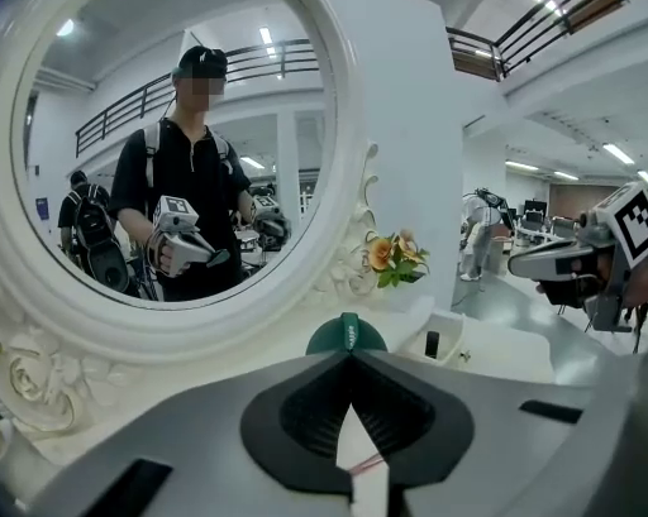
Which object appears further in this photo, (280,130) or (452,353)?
(280,130)

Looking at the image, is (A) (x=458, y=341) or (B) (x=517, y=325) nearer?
(A) (x=458, y=341)

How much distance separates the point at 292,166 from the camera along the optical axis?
8.760 feet

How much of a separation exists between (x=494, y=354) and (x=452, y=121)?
77.1 centimetres

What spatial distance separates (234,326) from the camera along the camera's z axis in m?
0.218

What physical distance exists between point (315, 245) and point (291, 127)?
2933 millimetres

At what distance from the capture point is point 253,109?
7.466 feet

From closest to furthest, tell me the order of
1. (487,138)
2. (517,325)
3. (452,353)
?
1. (452,353)
2. (517,325)
3. (487,138)

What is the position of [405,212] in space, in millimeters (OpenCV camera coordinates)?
(282, -161, 618)

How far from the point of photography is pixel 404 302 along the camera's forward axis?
331 millimetres

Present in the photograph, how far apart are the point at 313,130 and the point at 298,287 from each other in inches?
120.14

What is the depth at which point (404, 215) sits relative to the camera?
620 millimetres

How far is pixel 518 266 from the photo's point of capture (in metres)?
0.163

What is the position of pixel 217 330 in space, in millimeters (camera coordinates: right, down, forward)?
(-126, 83, 205)

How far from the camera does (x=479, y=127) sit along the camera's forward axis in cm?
254.5

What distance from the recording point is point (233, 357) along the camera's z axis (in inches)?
9.03

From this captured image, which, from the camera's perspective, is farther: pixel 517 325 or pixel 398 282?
pixel 517 325

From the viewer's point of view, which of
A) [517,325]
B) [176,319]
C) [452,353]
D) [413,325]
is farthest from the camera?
[517,325]

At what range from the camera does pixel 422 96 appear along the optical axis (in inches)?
19.85

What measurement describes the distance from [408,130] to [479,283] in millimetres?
2898

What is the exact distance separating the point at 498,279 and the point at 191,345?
12.152ft

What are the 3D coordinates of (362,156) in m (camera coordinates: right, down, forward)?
(0.066, -0.186, 0.315)

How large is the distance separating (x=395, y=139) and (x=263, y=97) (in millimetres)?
2722
